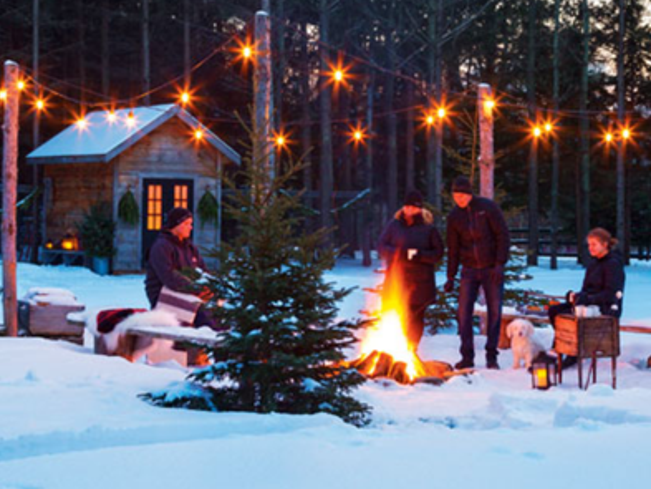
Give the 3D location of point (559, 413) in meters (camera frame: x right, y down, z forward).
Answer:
(1.73, 1.25, 6.87)

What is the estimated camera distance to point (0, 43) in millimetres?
35421

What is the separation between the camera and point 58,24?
3222 cm

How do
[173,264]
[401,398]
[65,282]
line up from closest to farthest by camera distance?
[401,398], [173,264], [65,282]

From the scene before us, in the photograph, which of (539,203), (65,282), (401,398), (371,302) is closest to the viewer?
(401,398)

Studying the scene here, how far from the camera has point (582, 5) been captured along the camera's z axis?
31.6m

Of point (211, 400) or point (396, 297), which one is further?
point (396, 297)

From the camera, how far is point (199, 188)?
1024 inches

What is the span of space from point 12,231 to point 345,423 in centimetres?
751

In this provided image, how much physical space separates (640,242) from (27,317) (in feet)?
90.2

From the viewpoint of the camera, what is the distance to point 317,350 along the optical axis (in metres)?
6.76

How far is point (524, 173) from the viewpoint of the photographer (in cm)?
3426

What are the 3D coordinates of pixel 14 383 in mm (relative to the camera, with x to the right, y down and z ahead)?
(-2549, 1139, 7588)

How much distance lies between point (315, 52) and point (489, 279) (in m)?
28.6

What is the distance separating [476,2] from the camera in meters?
33.0

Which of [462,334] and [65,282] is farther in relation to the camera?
[65,282]

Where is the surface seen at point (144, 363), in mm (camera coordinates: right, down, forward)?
(-1840, 1215, 9439)

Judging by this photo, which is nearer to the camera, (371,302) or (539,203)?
(371,302)

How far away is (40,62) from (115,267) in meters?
15.9

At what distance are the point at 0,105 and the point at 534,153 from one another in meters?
19.2

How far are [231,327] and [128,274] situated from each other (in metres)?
18.6

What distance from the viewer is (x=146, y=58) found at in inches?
1253

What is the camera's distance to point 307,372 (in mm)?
6699
